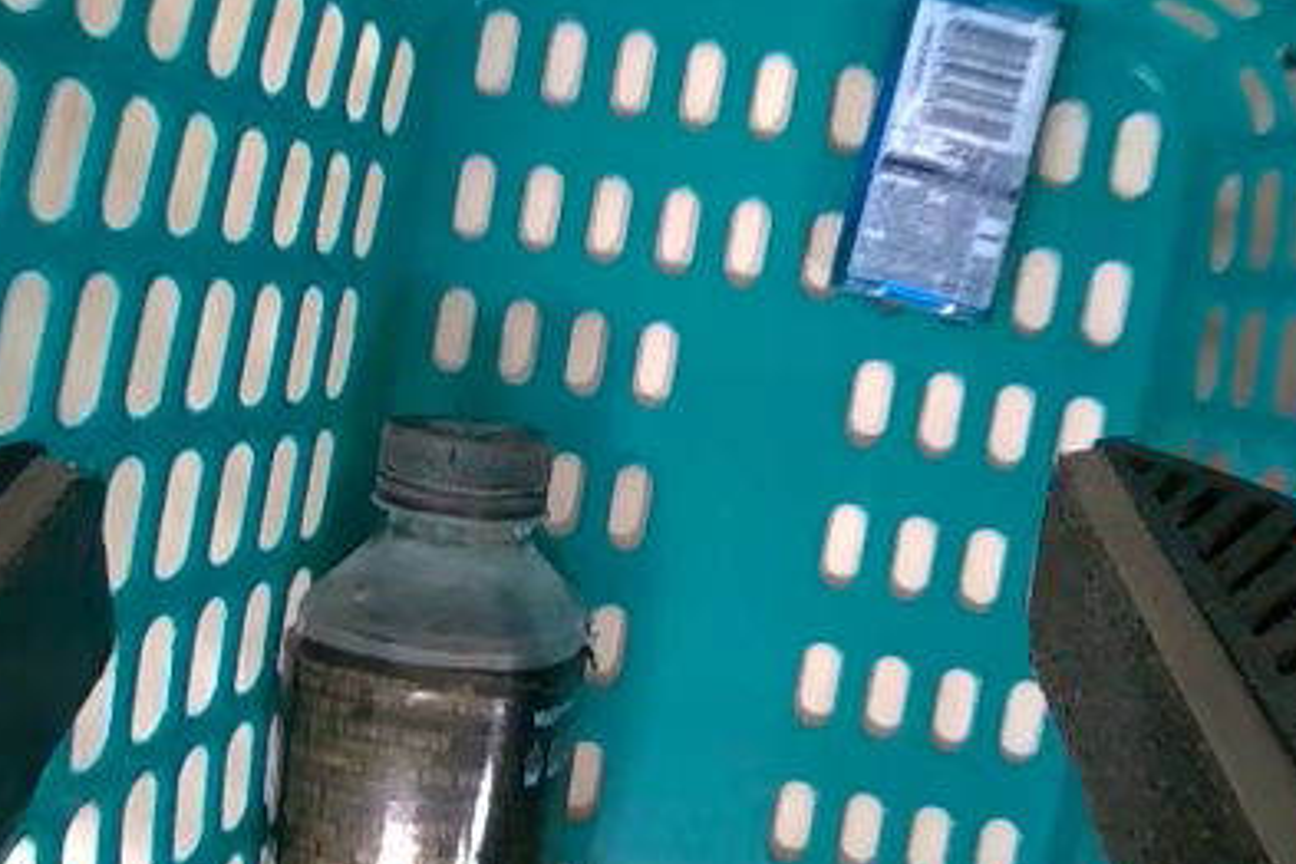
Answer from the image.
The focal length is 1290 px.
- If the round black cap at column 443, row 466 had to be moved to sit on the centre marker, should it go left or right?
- right
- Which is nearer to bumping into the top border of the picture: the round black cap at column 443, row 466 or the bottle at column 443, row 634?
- the round black cap
